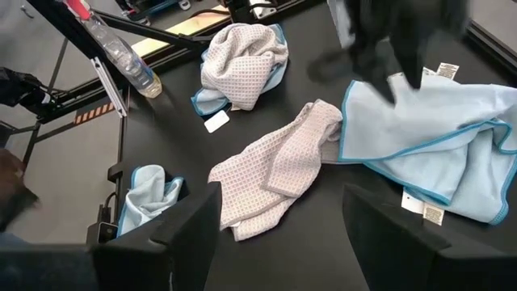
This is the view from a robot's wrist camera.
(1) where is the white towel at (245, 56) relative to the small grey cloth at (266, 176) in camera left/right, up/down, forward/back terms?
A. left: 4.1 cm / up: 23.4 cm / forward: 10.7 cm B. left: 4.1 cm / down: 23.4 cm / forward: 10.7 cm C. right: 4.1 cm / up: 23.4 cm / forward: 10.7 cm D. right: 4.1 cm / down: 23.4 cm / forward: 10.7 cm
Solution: A. left: 4.1 cm / up: 23.4 cm / forward: 10.7 cm
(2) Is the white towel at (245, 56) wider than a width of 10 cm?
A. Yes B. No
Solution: A. Yes
